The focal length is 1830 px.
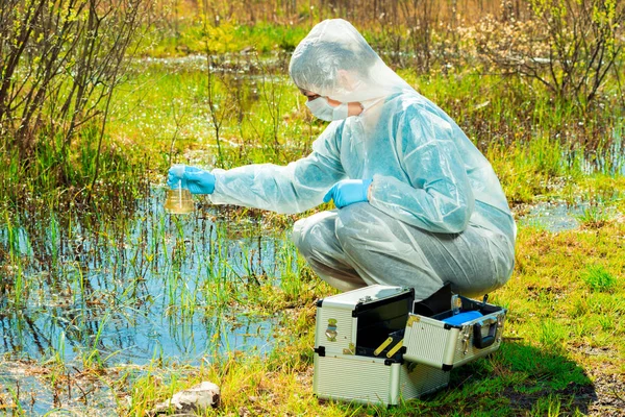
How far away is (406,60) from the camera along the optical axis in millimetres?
21319

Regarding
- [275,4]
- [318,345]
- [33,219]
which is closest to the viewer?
[318,345]

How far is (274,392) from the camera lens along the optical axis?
21.5ft

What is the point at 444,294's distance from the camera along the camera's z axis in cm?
664

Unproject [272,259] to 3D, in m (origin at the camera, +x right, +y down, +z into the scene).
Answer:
(-0.22, 0.28, 9.96)

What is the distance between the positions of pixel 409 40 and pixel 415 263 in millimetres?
15902

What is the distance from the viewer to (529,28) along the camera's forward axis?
19785mm

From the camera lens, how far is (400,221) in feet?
22.4

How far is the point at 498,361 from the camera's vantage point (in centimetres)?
698

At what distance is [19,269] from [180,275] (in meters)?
1.07

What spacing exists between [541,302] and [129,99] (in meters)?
9.25

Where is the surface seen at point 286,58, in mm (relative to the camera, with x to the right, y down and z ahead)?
(-341, -2000, 24447)

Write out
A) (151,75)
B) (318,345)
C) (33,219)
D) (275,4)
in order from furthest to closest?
(275,4) > (151,75) > (33,219) > (318,345)

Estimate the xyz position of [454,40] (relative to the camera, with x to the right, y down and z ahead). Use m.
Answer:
(1.59, -1.88, 20.44)

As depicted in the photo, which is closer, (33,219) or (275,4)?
(33,219)

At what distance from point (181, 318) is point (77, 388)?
1597mm

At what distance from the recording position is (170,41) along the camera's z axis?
95.3 ft

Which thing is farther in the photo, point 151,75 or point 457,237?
point 151,75

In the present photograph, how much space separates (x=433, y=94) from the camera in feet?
55.9

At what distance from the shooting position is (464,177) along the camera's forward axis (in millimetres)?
6583

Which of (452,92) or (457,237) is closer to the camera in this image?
(457,237)

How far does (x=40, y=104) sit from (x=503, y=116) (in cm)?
583

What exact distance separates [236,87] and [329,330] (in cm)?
1501
